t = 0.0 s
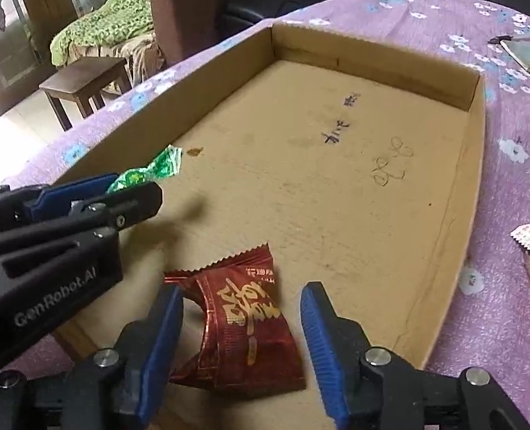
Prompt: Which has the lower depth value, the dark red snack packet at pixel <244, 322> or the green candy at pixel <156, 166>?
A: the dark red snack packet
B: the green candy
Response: A: the dark red snack packet

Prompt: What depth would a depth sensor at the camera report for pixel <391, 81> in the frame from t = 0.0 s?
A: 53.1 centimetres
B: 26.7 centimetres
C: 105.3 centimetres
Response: B: 26.7 centimetres

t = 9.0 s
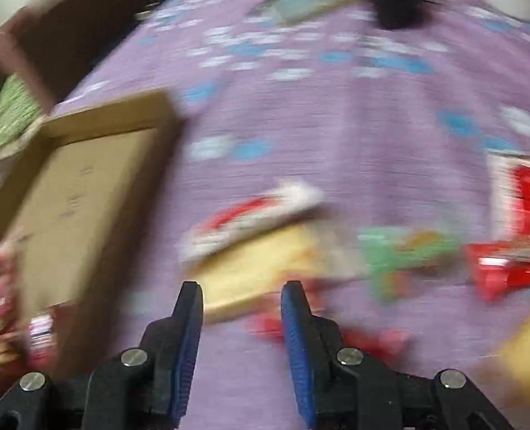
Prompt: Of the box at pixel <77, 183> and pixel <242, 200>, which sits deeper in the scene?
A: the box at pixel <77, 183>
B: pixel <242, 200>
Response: A: the box at pixel <77, 183>

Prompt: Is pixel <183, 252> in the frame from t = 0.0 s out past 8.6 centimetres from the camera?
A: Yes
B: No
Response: A: Yes

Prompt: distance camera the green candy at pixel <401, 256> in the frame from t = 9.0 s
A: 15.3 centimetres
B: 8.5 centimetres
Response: A: 15.3 centimetres

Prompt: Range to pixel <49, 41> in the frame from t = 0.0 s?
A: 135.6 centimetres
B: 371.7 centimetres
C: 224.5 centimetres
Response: C: 224.5 centimetres

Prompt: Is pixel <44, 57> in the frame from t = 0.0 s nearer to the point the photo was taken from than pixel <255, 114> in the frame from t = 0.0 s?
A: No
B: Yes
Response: A: No

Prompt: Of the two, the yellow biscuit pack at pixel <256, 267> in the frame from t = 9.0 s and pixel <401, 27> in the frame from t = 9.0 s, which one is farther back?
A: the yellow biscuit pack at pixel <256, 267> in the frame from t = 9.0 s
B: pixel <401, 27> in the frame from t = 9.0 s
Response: B: pixel <401, 27> in the frame from t = 9.0 s

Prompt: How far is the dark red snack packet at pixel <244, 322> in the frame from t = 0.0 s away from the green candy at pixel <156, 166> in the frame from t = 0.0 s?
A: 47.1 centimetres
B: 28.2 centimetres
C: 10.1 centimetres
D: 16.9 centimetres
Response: C: 10.1 centimetres

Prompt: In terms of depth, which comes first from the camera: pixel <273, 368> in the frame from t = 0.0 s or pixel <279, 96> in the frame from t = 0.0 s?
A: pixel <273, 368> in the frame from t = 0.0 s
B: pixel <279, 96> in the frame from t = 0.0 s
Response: A: pixel <273, 368> in the frame from t = 0.0 s

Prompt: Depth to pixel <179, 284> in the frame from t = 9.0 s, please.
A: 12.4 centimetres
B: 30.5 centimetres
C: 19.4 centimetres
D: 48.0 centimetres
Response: C: 19.4 centimetres

